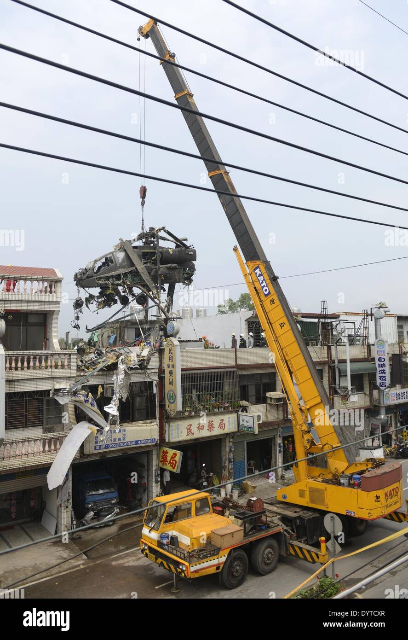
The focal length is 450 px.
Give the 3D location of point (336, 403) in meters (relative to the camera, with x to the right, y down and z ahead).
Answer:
(9.24, 5.77, 31.61)

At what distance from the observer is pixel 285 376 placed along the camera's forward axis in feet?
57.8

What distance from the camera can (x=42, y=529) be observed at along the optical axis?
19688 millimetres

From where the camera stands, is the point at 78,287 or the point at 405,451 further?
the point at 405,451

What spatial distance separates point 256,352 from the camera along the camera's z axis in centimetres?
2733

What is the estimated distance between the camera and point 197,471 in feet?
83.3

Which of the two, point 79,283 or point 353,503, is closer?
point 353,503

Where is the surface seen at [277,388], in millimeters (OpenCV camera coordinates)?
(4559, 4287, 28344)

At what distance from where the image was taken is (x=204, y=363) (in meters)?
24.5

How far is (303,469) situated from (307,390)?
9.45 ft

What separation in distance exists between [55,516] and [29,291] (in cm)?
955

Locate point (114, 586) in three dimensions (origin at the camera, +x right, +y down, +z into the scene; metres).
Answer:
(-2.78, 8.25, 14.07)

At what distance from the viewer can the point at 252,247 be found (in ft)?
59.2

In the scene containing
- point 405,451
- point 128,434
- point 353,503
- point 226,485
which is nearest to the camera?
point 353,503

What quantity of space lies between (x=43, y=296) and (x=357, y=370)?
21816mm

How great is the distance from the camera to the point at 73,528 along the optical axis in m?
19.3

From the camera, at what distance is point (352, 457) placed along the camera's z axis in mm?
16422

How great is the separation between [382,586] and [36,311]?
16.5 meters

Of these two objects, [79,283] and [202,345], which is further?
[202,345]

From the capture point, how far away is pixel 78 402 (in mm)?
19234

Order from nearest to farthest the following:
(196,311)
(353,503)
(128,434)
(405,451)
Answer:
(353,503) → (128,434) → (405,451) → (196,311)

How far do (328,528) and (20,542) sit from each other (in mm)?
13170

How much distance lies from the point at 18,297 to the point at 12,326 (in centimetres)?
148
